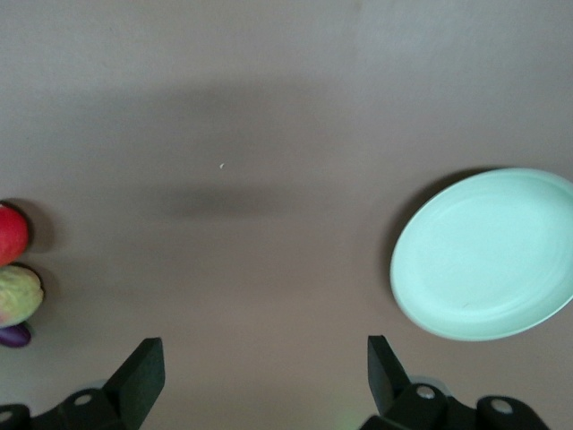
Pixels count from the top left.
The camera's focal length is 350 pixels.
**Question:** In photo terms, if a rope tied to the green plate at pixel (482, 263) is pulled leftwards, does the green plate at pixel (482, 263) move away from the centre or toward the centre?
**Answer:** Toward the centre.

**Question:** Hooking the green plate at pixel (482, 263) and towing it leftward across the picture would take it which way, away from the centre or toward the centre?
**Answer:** Toward the centre.

